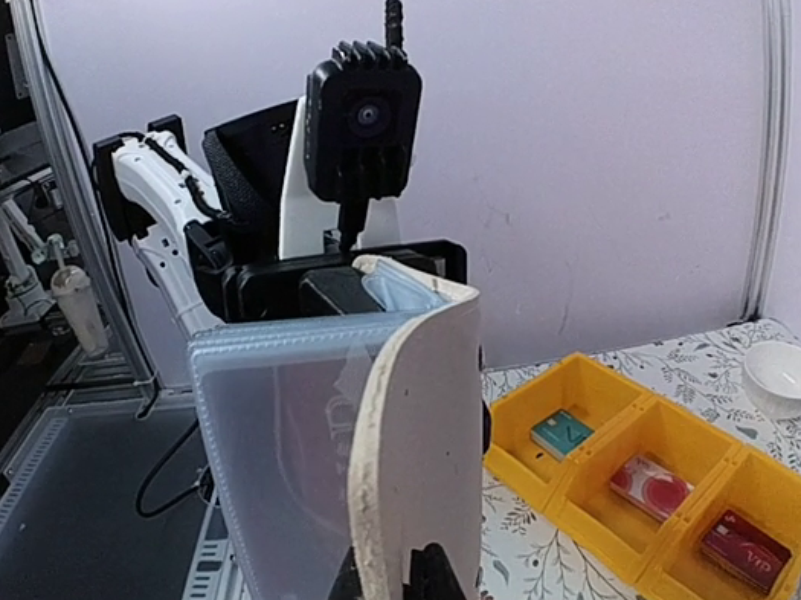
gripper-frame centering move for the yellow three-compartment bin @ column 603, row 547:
7.7 in to the right; 11.5 in down
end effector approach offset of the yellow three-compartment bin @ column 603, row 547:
8.4 in
